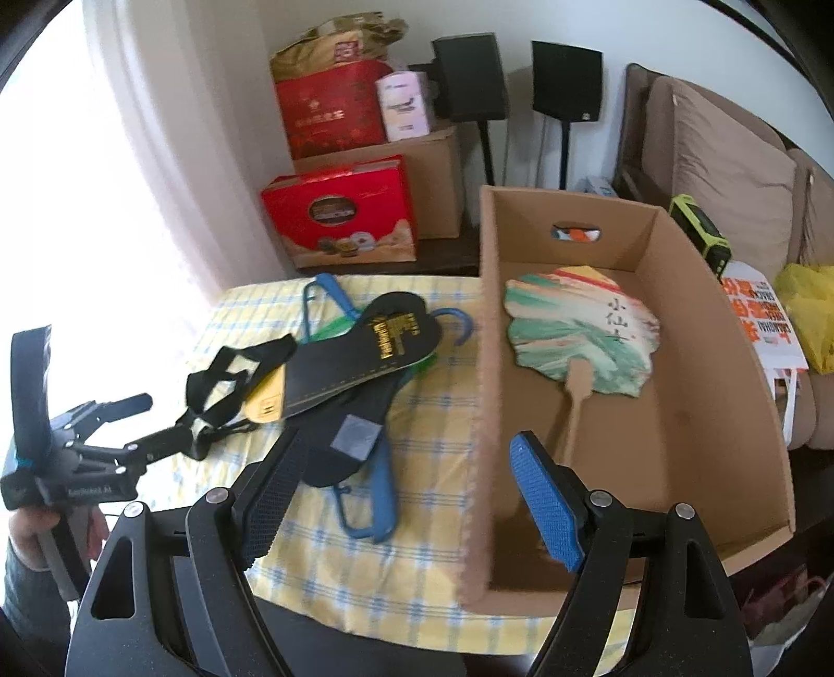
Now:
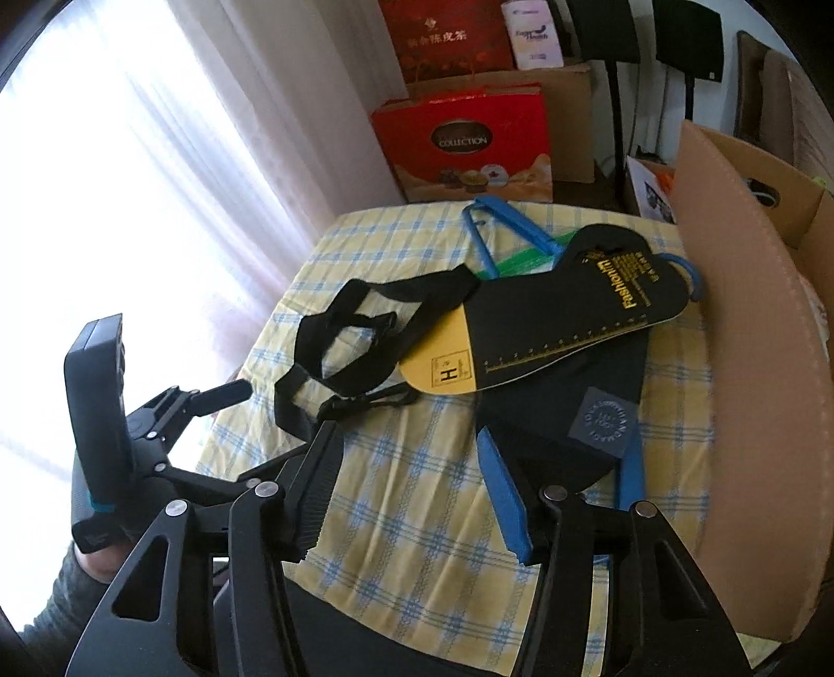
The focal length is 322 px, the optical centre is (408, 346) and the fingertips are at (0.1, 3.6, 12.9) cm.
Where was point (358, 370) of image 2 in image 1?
[220, 409]
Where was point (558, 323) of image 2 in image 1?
[336, 372]
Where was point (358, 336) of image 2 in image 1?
[227, 387]
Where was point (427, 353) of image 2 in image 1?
[259, 397]
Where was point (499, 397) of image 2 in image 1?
[293, 422]
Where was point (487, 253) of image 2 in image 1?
[308, 324]
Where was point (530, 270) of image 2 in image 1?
[334, 334]
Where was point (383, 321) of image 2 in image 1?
[241, 375]
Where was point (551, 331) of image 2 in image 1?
[330, 378]
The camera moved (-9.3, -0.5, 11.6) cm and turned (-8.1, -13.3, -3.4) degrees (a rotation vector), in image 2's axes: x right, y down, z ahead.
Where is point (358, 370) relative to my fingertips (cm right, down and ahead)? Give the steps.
Same point in image 1: (220, 409)
Lens distortion: too large to triangulate
Estimated depth ≈ 23.2 cm
Right of the camera = (x - centre x) * depth / focal length = (358 - 408) * 23.2 / 322 = -3.6 cm
Down from the camera = (y - centre y) * depth / focal length = (370 - 346) * 23.2 / 322 = 1.7 cm
From the fingertips = (right, down, depth) - fingertips = (-3.6, 1.7, 23.2) - (0.1, 3.6, 12.9) = (-3.7, -1.9, 10.3) cm
Would closing now pinch that exact spot? no
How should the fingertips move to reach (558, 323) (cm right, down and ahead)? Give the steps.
Same point in image 1: (336, 372)
Lens distortion: too large to triangulate
Estimated depth ≈ 18.8 cm
Right of the camera ≈ 9.5 cm
Down from the camera ≈ -1.4 cm
From the fingertips = (right, down, depth) - fingertips = (9.5, -1.4, 18.8) - (0.1, 3.6, 12.9) = (9.4, -5.0, 5.9) cm
Would closing now pinch that exact spot? no
